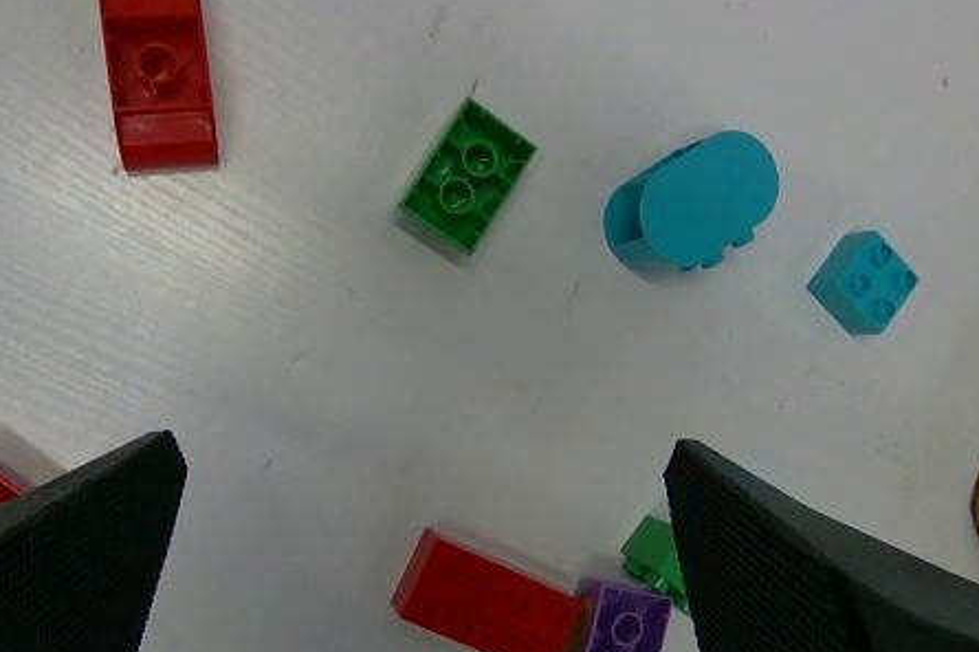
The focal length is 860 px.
- Is the green brick at 480,157 too wide for the jaws at an opening of 2 cm?
- yes
- To get the small teal brick at 865,283 onto the green brick at 480,157, is the required image direction down or up?
- up
- Estimate the width of the small teal brick at 865,283: is it above 2 cm?
- yes
- As the image shows it, is the small teal brick at 865,283 left or right of the green brick at 480,157?
- right
